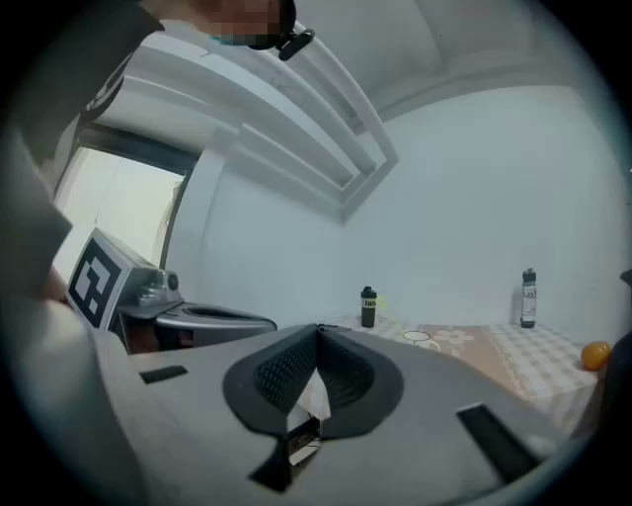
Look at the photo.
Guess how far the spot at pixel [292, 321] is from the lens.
Depth: 76.6 centimetres.
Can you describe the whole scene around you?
Your gripper's dark, textured jaws are in front, with a patterned tablecloth beyond them holding a dark bottle, a clearer bottle and a round orange object. A black-and-white square marker is on the left near a bright opening, and part of a person is at the upper left. The walls are white, with pale raised trim above.
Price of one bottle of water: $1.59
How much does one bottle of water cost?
$1.59
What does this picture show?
It shows a fisheye view past a gripper's dark jaws toward a table with two bottles and a round orange object, set against a white wall.
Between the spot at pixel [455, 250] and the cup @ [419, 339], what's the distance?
Just about 60.2 centimetres.
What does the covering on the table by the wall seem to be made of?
It seems to be made of fabric or a thin plastic sheet.
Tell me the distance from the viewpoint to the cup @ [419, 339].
The cup @ [419, 339] sits about 34.5 centimetres away.
